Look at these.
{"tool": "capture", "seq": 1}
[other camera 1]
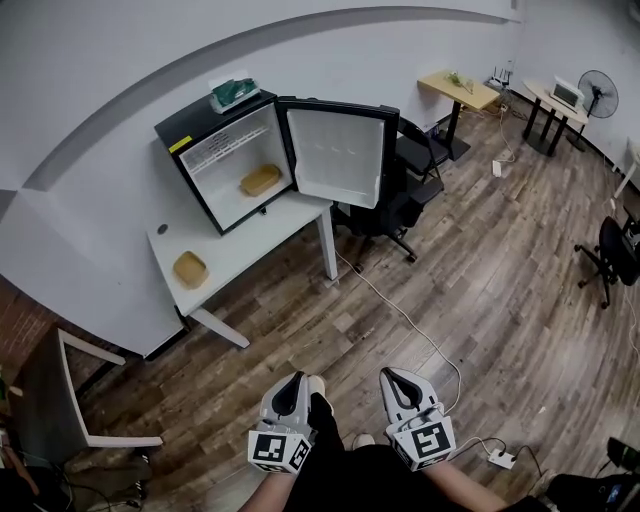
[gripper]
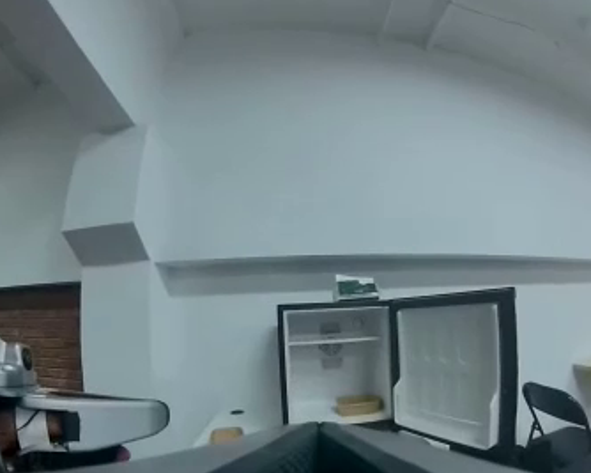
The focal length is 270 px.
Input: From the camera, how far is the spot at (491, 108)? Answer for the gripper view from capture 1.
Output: 1.57 m
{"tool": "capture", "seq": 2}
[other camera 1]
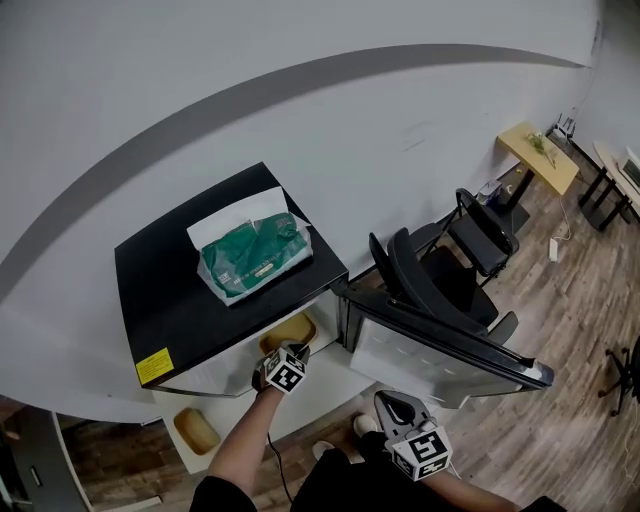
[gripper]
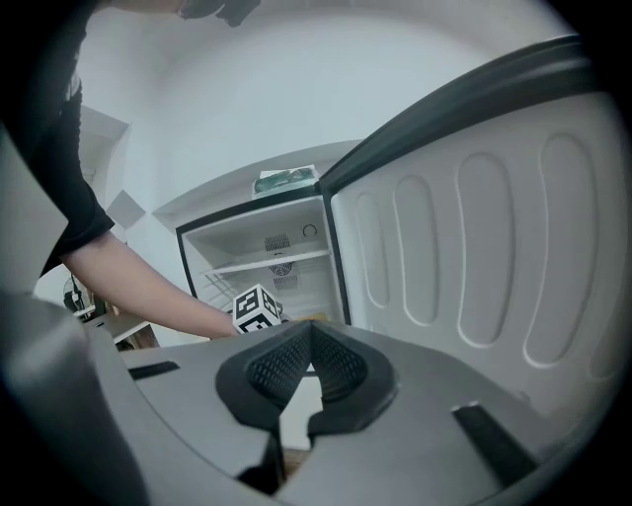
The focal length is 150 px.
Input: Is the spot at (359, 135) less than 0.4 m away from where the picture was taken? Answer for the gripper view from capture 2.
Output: no
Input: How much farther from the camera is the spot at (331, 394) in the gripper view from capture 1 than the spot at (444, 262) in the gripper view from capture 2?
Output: 0.89 m
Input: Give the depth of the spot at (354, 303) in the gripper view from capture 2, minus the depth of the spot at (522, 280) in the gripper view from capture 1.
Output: -1.09 m
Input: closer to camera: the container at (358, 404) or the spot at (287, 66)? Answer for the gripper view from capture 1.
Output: the container at (358, 404)
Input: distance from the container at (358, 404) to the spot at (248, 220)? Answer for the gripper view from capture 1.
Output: 0.92 m
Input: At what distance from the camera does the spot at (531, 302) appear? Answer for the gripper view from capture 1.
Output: 1.27 m
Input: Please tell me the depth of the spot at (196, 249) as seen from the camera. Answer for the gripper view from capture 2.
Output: 0.35 m
